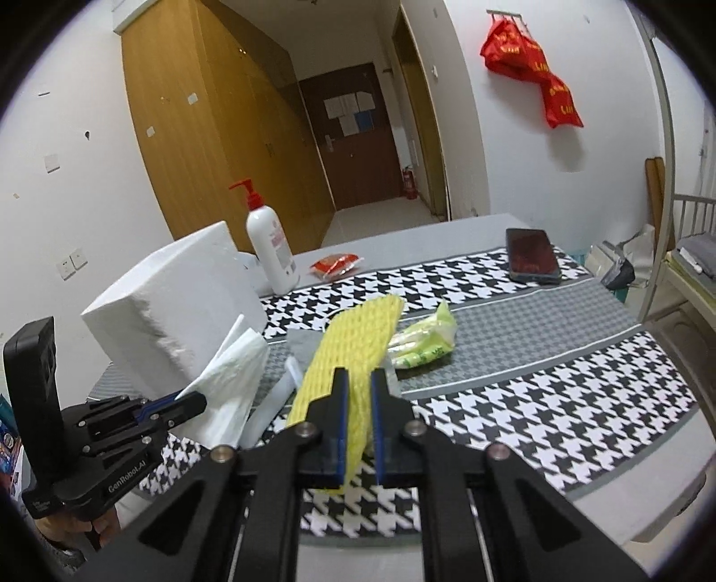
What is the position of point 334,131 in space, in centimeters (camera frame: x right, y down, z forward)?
(-33.7, -236.1, 319.0)

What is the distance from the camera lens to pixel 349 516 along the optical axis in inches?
5.99

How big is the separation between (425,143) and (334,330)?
2784 millimetres

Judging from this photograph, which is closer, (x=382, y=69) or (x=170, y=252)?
(x=170, y=252)

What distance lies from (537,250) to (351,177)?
3.665 meters

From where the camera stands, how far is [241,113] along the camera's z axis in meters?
1.353

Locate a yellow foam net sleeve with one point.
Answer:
[354,345]

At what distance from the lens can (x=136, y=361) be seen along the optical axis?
0.230m

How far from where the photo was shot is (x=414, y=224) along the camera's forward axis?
8.912ft

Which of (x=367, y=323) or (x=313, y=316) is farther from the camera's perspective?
(x=313, y=316)

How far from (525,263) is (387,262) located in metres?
0.220

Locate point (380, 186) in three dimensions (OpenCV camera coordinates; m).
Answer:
(0.309, -1.669, 3.629)

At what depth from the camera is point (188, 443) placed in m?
0.230

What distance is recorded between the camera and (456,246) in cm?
43.7

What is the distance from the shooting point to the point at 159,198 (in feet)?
4.236

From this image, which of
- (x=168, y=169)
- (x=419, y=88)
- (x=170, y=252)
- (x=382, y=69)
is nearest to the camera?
(x=170, y=252)

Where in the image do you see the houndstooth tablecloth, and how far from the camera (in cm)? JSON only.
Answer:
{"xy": [537, 403], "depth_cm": 18.3}

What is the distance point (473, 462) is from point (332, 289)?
0.370m

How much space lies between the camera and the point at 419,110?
211.5 cm
